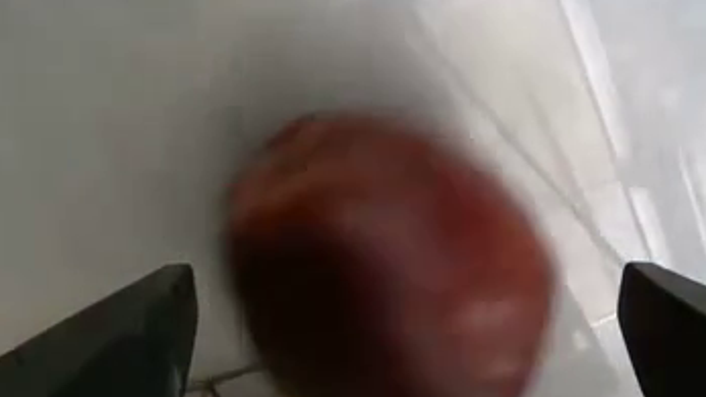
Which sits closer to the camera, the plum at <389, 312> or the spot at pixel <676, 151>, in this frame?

plum at <389, 312>

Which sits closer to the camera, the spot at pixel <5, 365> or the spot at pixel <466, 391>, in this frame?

spot at pixel <5, 365>

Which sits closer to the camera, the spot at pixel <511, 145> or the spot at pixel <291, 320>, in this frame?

spot at pixel <291, 320>

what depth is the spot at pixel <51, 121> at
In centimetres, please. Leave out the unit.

14.4

